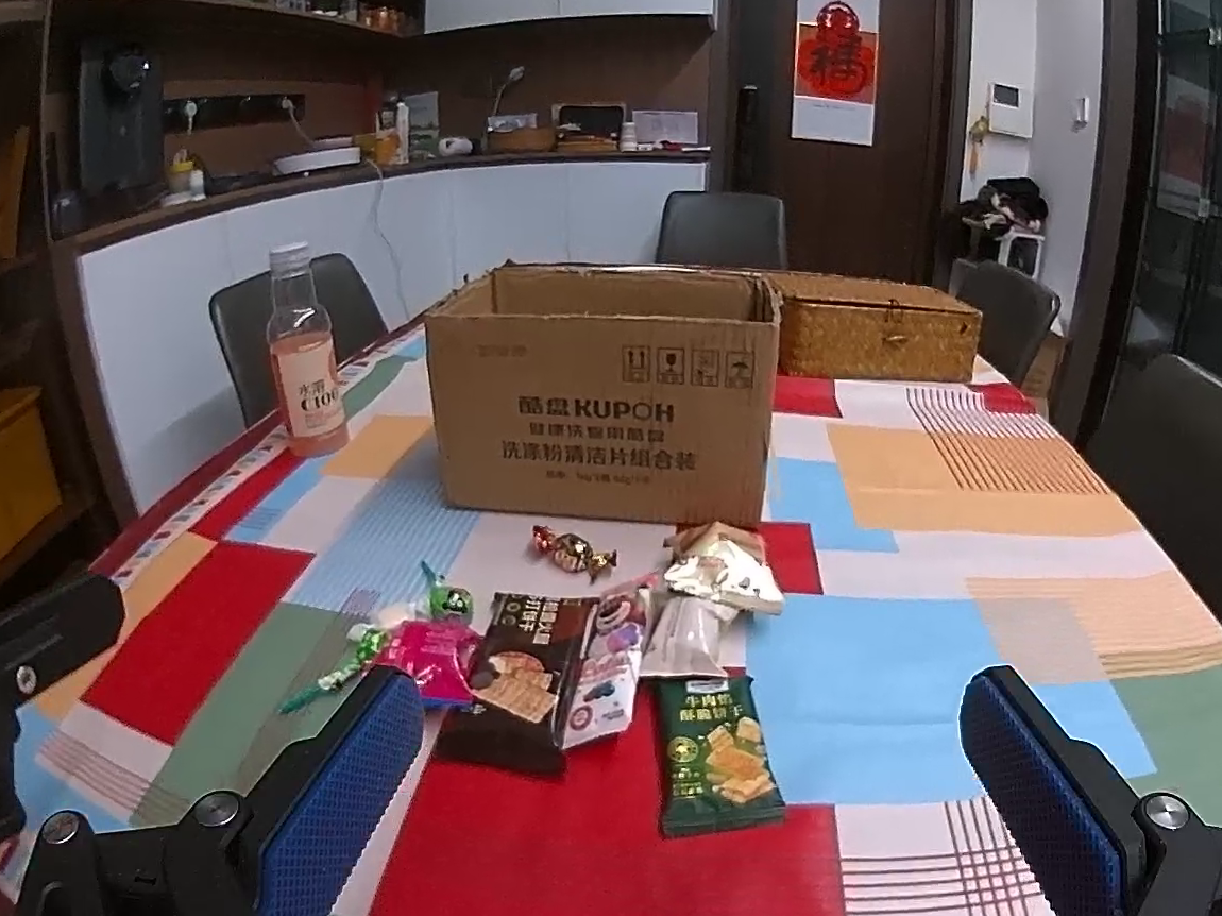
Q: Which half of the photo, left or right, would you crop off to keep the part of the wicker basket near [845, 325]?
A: left
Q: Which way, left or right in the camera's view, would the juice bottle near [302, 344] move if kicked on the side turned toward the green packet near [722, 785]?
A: left
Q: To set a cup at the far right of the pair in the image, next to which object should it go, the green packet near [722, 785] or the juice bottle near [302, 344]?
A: the green packet
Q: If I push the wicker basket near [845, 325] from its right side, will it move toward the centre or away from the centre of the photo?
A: toward the centre
